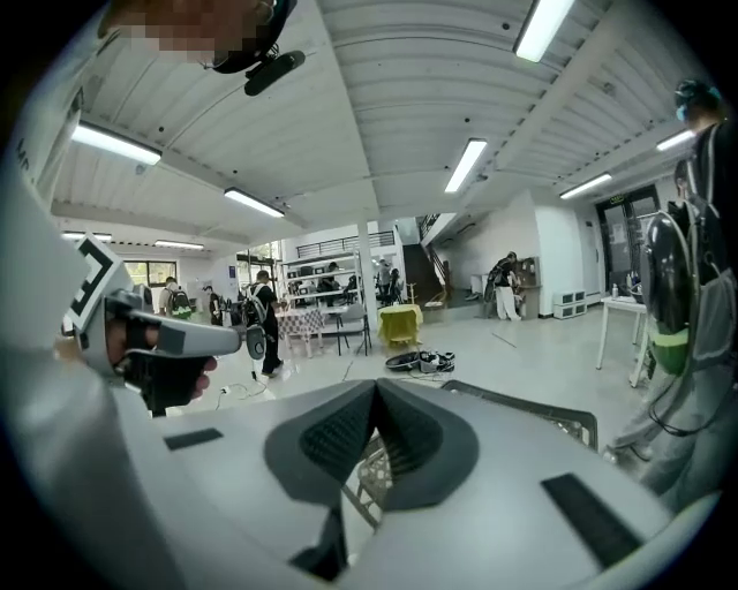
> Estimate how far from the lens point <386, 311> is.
242 cm
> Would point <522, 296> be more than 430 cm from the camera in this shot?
No
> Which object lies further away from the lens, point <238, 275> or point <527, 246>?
Point <238, 275>
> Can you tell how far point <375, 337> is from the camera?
348 cm
